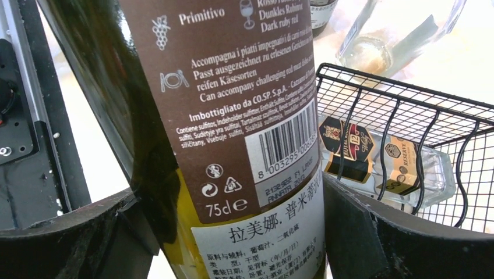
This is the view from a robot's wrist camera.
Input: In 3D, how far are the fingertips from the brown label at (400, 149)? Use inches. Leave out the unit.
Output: 9
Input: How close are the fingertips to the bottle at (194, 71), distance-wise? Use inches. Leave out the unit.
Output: 4
